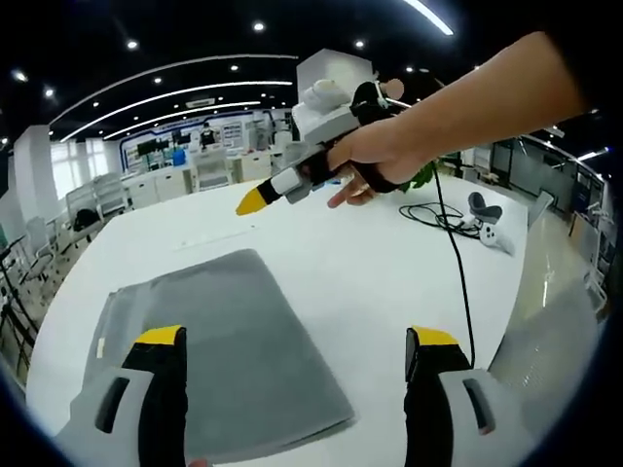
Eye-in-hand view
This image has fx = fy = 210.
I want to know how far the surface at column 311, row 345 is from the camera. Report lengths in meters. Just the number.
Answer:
0.240
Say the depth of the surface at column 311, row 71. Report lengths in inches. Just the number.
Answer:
109.9
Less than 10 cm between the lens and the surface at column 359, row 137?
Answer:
No
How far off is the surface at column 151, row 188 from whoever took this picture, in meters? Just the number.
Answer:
2.114
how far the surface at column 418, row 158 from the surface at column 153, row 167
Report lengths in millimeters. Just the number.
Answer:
6336
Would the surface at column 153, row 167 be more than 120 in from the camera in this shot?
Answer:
Yes
